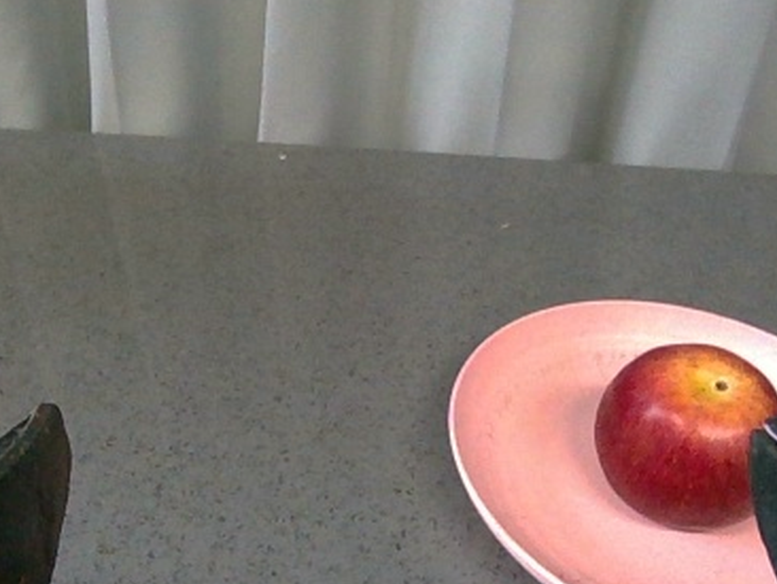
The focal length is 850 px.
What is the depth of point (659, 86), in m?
0.689
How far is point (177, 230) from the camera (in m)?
0.625
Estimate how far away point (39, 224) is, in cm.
63.4
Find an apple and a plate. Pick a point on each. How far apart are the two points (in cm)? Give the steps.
Apple: pixel (680, 410), depth ≈ 35.3 cm
Plate: pixel (601, 570), depth ≈ 36.6 cm
Gap in the image plane ≈ 7.7 cm
Depth gap = 36.6 - 35.3 = 1.3 cm
Total distance = sqrt(gap in the image plane^2 + depth gap^2) = sqrt(7.7^2 + 1.3^2) = 7.8 cm
